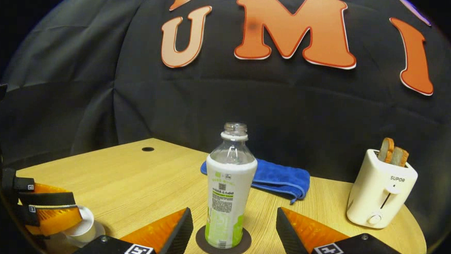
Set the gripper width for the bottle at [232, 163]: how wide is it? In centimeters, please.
~4.4 cm.

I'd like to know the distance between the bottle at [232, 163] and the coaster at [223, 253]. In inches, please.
~6.5 in.

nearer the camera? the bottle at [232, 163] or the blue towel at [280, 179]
The bottle.

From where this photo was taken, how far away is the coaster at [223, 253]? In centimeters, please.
~18.8 cm.

